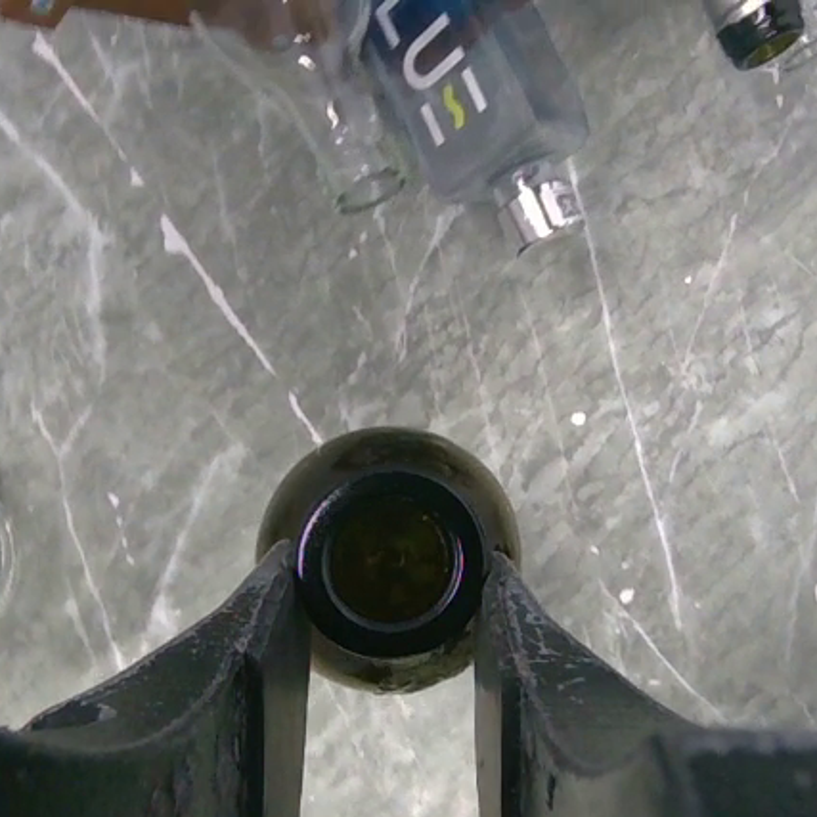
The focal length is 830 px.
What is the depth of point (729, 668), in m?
0.429
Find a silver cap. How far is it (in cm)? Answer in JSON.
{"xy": [542, 211], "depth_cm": 35.6}
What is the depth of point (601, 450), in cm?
43.3
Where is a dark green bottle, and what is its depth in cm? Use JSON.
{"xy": [389, 506], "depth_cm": 14.1}
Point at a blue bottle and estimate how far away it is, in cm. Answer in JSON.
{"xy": [475, 81], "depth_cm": 34.0}
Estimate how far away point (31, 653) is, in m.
0.401
